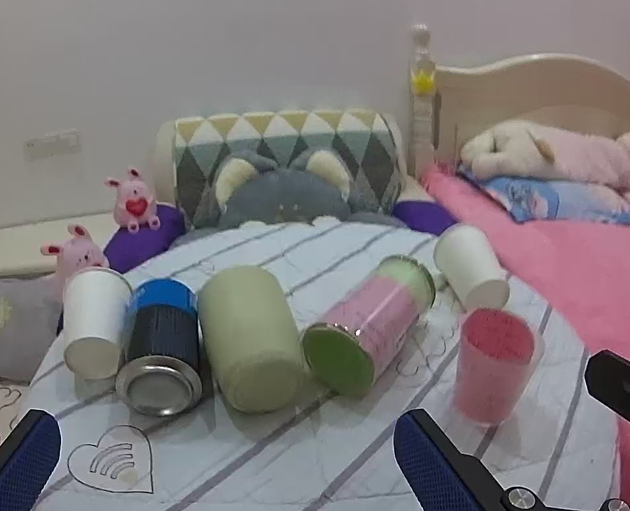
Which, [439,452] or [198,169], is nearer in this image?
[439,452]

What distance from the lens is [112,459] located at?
0.224 meters

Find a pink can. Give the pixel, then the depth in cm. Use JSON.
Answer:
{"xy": [372, 325], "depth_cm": 29.1}

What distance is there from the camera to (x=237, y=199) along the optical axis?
1.016m

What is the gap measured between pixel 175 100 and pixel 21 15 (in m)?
0.661

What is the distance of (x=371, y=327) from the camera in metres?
0.289

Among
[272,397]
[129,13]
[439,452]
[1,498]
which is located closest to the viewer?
[1,498]

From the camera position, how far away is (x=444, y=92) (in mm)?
1233

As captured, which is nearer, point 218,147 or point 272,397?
point 272,397

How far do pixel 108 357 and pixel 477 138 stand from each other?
4.245 feet

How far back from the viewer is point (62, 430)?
0.238m

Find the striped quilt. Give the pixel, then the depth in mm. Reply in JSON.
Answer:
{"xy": [299, 508], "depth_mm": 210}

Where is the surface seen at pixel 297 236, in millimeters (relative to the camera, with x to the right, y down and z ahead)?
(-23, -26, 549)

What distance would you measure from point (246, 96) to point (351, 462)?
1.192m

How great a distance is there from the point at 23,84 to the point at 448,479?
5.074 ft

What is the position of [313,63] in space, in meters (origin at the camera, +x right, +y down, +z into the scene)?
(0.020, -0.612, 1.193)

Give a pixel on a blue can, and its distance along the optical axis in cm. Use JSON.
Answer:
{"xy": [161, 354], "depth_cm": 25.3}

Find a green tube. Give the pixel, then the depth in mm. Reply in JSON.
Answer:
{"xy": [253, 341], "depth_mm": 267}

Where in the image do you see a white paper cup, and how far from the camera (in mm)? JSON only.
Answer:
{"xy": [96, 325], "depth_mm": 284}

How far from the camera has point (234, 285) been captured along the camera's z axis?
0.310 meters

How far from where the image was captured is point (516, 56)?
4.045 ft

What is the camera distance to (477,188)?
1226mm
